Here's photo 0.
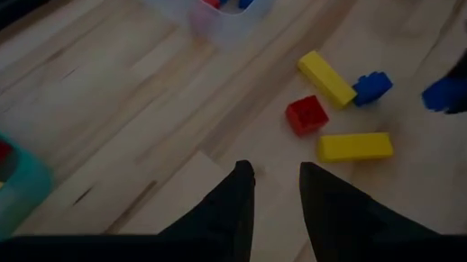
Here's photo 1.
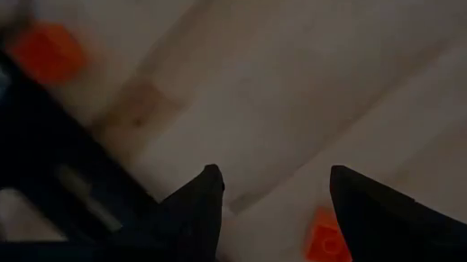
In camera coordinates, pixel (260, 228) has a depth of 23.8 centimeters.
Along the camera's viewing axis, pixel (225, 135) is 22.4 centimeters out.
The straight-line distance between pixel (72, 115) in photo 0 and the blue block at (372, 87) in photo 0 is 30.8 centimeters.
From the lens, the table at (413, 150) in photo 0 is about 31.1 centimeters away.
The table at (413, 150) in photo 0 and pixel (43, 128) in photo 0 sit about 38.3 centimeters from each other.
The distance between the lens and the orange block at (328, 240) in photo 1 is 20.6 centimeters.
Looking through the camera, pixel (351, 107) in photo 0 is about 32.5 centimeters away.
